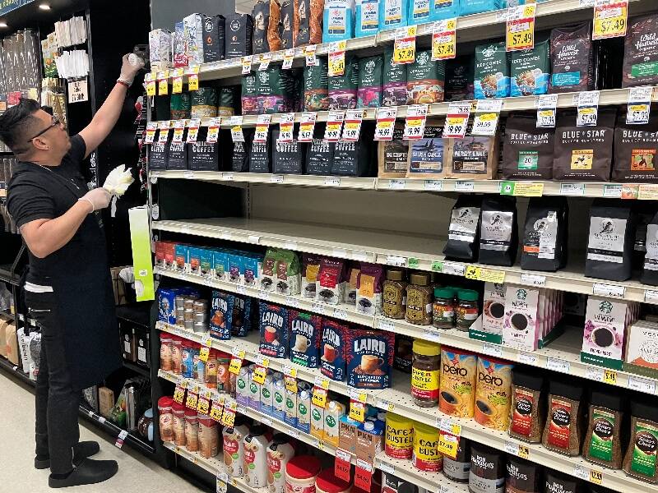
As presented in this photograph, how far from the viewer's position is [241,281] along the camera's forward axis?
9.62 feet

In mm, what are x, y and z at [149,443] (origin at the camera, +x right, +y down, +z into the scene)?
(-1184, 1297, 3539)

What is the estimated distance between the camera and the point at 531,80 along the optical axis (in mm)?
1849

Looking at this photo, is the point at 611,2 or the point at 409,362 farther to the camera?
the point at 409,362

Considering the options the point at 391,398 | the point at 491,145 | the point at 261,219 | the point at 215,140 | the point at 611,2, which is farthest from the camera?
the point at 261,219

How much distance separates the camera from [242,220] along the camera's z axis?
3.52 metres

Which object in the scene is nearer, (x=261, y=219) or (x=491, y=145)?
(x=491, y=145)

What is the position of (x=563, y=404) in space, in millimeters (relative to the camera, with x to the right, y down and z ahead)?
(827, 559, 1898)

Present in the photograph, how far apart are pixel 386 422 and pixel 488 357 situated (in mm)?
593

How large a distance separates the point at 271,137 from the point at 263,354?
3.74 feet

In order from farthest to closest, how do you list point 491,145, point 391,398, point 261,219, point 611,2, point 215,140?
1. point 261,219
2. point 215,140
3. point 391,398
4. point 491,145
5. point 611,2

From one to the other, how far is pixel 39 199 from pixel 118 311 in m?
1.18

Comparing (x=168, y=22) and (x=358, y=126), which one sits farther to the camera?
(x=168, y=22)

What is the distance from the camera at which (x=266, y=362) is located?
9.27 ft

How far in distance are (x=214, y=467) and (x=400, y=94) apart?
7.70ft

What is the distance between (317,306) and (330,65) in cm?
110

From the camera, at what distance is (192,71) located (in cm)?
293

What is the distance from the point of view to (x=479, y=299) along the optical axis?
2.21 meters

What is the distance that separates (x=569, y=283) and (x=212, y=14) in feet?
9.55

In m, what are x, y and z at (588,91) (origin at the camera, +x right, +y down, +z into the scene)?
(0.83, -0.50, 1.73)

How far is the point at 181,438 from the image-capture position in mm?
3346

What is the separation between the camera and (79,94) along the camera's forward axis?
3.92 m

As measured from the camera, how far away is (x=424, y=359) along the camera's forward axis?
2.26 metres
